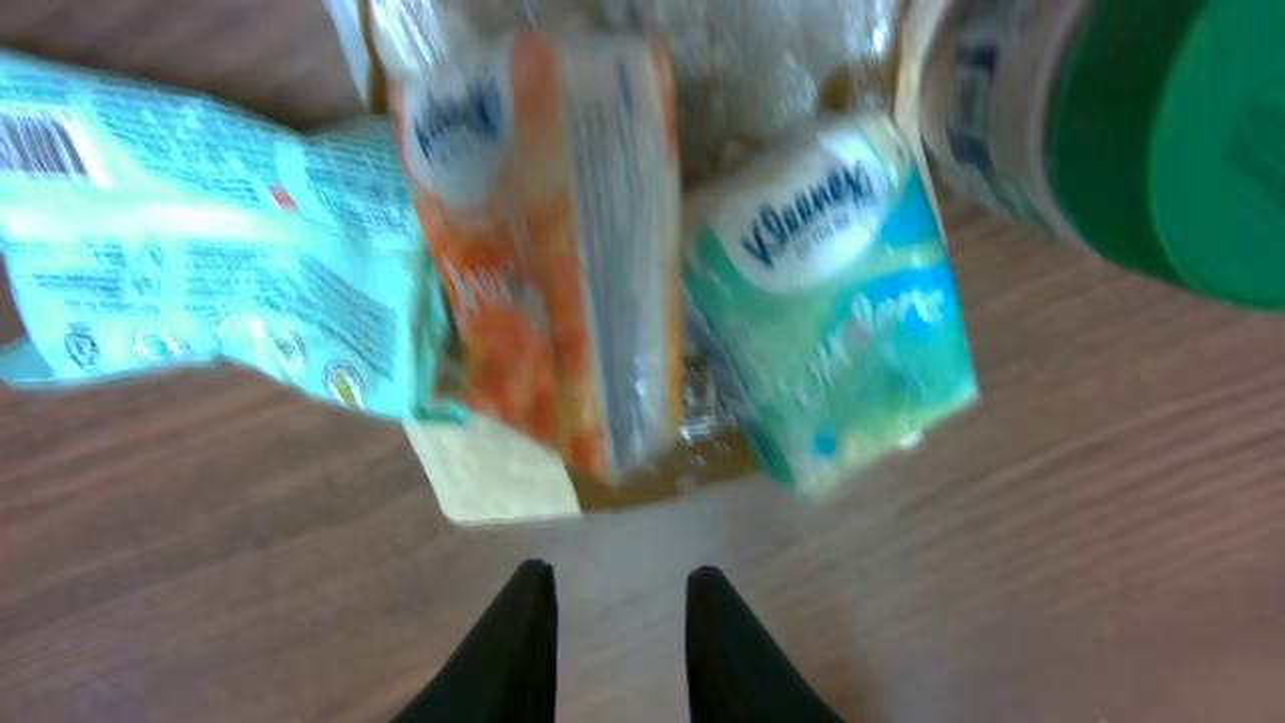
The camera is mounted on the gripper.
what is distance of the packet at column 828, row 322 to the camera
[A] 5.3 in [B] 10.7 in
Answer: A
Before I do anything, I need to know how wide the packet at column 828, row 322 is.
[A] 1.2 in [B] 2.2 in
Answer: B
